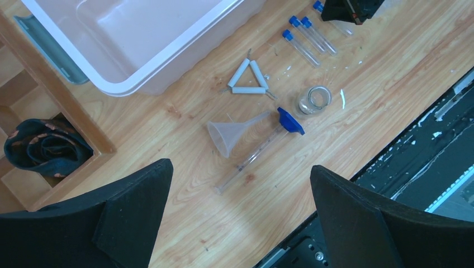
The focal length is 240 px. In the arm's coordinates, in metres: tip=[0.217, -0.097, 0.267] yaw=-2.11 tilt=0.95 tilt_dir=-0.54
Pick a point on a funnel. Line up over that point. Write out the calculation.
Funnel: pixel (226, 132)
Spot straight below the gripper: (240, 158)
Offset right in the image ~ -0.023 m
Offset up in the image ~ 0.041 m
Image right, in the arm's axes = (cos(yaw), sin(yaw)) = (cos(-2.11), sin(-2.11)) = (-0.513, -0.858)
Image up, in the arm's axes = (-sin(yaw), cos(yaw)) = (0.858, -0.513)
Move = offset right * image right + offset up * image up = -0.023 * (-0.513, -0.858) + 0.041 * (0.858, -0.513) = (0.047, -0.001) m
New position = tip + move = (0.217, -0.097) + (0.047, -0.001) = (0.264, -0.098) m
Distance to move = sqrt(0.047**2 + (-0.001)**2) = 0.047 m
Lined up to begin with (within 0.02 m)? 0.047 >= 0.02, so no
